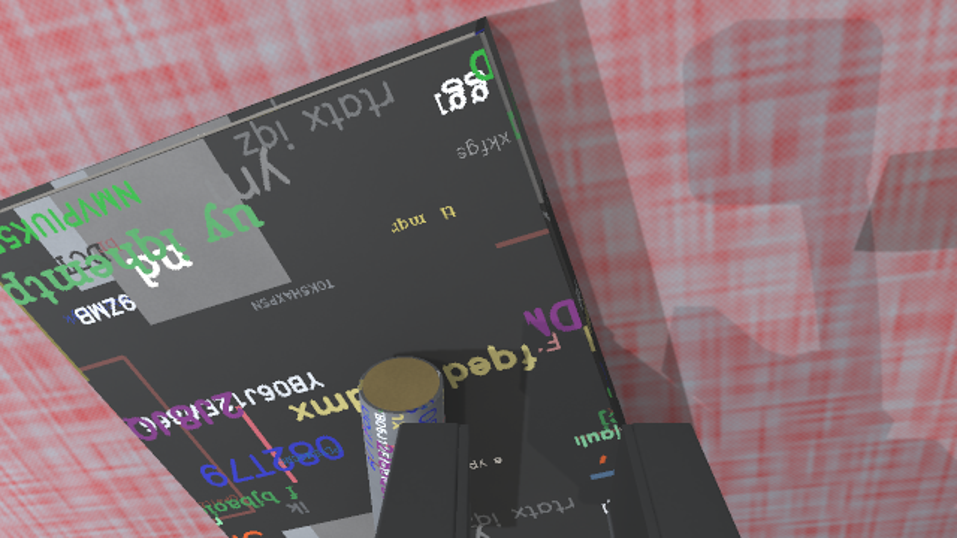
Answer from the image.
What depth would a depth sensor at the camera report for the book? About 15.9 cm.
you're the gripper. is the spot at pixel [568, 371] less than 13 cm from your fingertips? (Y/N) Y.
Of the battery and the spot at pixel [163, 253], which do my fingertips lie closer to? The battery.
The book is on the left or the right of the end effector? Left.
